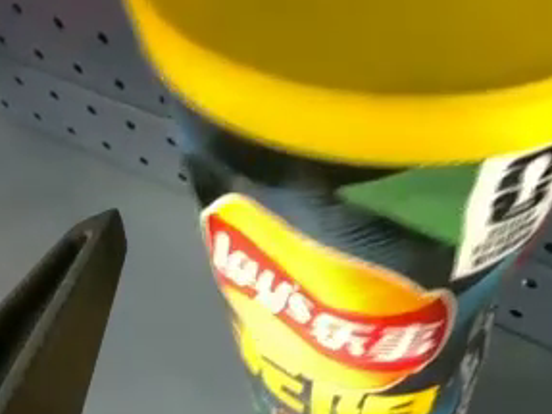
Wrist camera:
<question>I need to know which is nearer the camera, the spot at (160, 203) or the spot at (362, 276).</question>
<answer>spot at (362, 276)</answer>
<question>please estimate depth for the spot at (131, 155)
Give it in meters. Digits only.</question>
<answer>0.332</answer>
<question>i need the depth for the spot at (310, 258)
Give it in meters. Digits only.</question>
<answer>0.083</answer>
